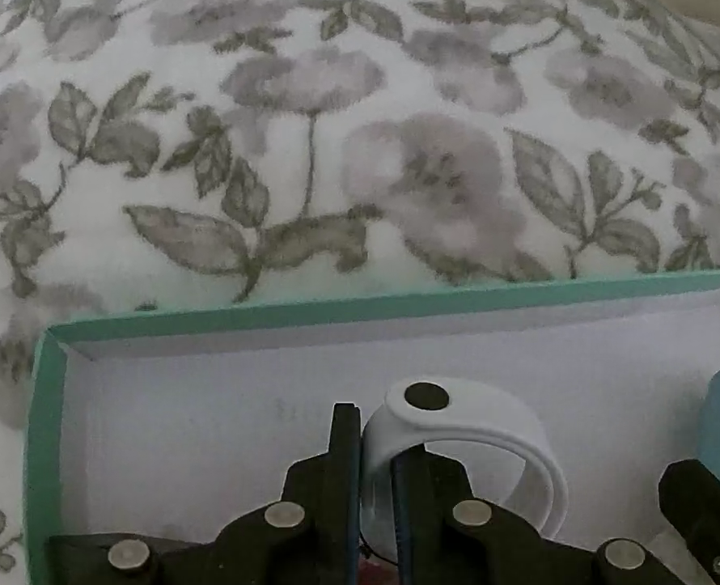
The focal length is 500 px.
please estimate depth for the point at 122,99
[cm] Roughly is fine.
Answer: 20cm.
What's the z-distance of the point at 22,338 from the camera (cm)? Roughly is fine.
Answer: 15cm.
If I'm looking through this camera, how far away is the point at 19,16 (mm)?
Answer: 228mm.
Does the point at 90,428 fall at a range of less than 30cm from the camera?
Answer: Yes.
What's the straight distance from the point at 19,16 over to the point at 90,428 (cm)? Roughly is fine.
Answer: 27cm.
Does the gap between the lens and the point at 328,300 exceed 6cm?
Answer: Yes.
